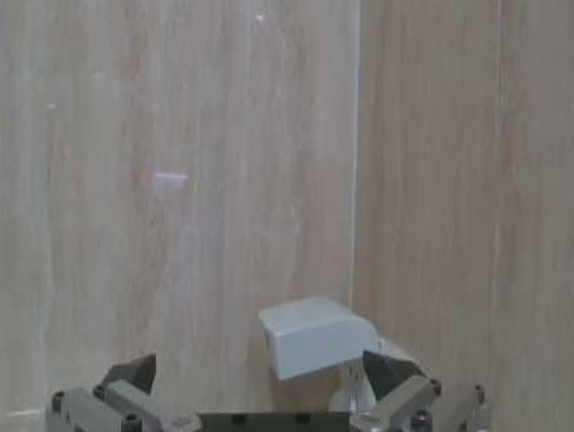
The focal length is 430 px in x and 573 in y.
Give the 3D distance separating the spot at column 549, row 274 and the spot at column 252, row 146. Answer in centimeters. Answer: 34.1
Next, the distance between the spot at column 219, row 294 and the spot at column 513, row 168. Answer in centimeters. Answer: 32.8
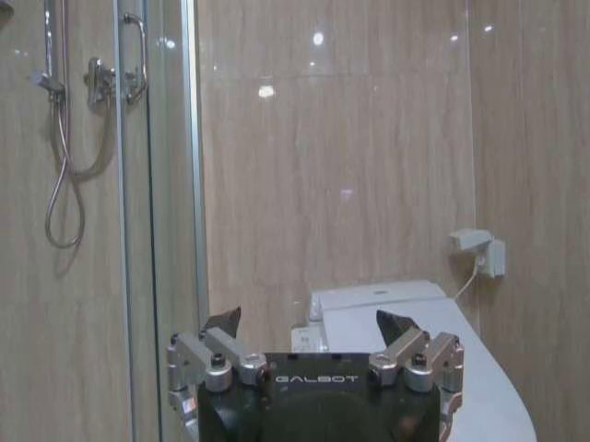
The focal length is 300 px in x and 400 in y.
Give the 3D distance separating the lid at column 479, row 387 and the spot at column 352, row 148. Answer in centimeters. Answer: 71.0
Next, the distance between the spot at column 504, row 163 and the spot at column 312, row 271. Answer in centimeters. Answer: 70.9
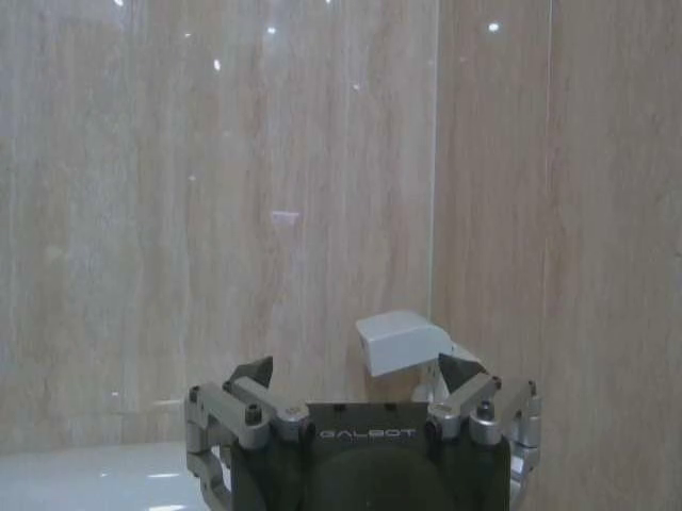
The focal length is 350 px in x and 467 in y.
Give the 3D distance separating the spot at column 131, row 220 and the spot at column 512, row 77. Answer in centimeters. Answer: 51.8
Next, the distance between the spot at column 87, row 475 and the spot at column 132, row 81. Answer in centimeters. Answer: 41.2
